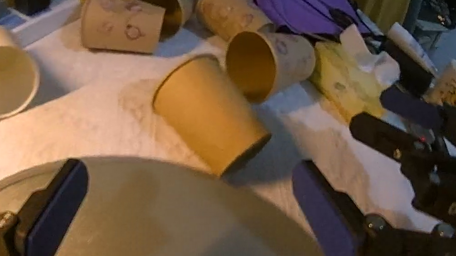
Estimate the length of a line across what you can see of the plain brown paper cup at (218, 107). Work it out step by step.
Physical size ≈ 5.7 cm
Endpoints: (180, 138), (240, 91)
Size in the image = √((240 − 180)² + (138 − 91)²) = 76 px
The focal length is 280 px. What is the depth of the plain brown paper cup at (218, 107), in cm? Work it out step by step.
Depth = focal length × physical size / size in the image = 280 × 5.7 / 76 = 21.0 cm
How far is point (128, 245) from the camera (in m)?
0.157
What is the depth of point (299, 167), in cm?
10.6
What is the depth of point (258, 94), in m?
0.269
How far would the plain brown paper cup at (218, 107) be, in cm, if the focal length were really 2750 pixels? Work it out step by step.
Depth = focal length × physical size / size in the image = 2750 × 5.7 / 76 = 206.2 cm
